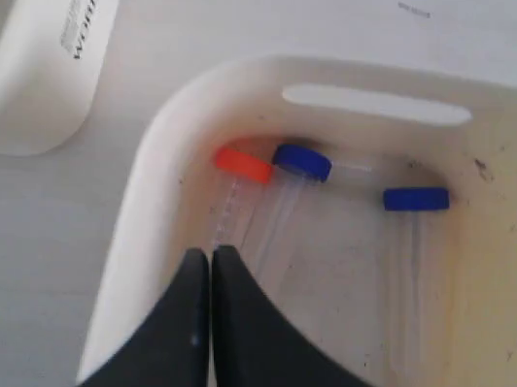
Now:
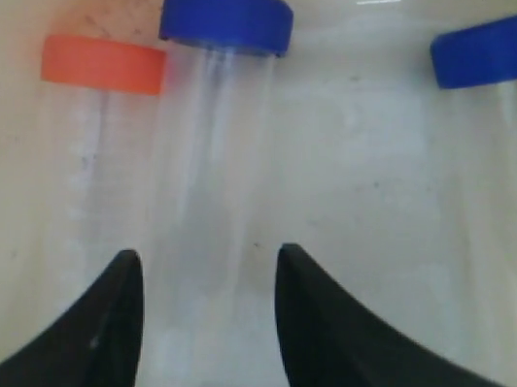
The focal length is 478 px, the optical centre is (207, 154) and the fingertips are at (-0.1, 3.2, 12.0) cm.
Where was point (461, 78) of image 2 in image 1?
[393, 207]
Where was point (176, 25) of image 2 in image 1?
[285, 159]
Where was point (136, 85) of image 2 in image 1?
[258, 179]
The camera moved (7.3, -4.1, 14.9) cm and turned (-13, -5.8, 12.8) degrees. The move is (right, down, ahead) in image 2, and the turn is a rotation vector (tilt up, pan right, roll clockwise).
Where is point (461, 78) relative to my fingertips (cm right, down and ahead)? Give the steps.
In image 1: (393, 207)
Lens distortion: small, but there's too little parallax to triangulate reliably
Depth by eye ≈ 11.6 cm
Right of the camera = (x - centre x) * depth / focal length = (461 - 207) * 11.6 / 478 = 6.2 cm
Down from the camera = (y - centre y) * depth / focal length = (78 - 154) * 11.6 / 478 = -1.8 cm
From the fingertips = (right, down, depth) - fingertips = (6.2, -1.8, 11.6) - (-0.1, 3.2, 12.0) = (6.3, -5.0, -0.4) cm
Between the fingers? no
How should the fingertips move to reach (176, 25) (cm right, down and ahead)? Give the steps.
In image 1: (285, 159)
Lens distortion: small
Corrected for the turn = (285, 159) rotated by (13, 5.8, -12.8) degrees = (325, 24)
Shift in x = 325 - 176 = 149 px
Pixels from centre = 325 - 207 = 118 px
Depth = (focal length * move right - pixels from centre * move ahead) / shift = (478 * 7.3 - 118 * 14.9) / 149 = (3489.4 - 1758.2) / 149 = 1731.2 / 149 = 11.6 cm
Right of the camera = (x - centre x) * depth / focal length = (176 - 207) * 11.6 / 478 = -0.8 cm
Down from the camera = (y - centre y) * depth / focal length = (25 - 154) * 11.6 / 478 = -3.1 cm
From the fingertips = (right, down, depth) - fingertips = (-0.8, -3.1, 11.6) - (-0.1, 3.2, 12.0) = (-0.7, -6.3, -0.4) cm
Between the fingers? no
